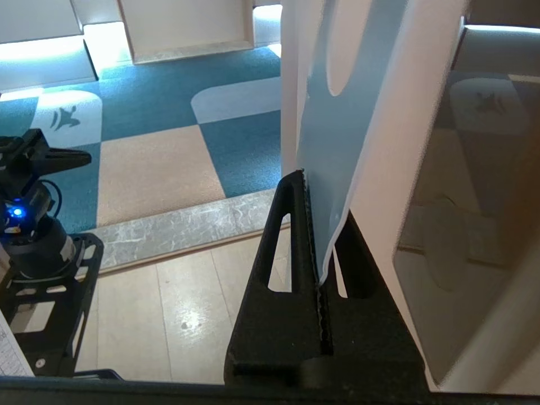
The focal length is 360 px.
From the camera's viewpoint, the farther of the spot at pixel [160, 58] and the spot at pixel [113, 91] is the spot at pixel [160, 58].
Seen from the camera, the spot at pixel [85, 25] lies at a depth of 9 feet.
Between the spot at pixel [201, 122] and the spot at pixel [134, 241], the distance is 3 feet.
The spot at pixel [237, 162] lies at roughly 6 feet from the camera.
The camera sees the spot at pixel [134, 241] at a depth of 5 feet.
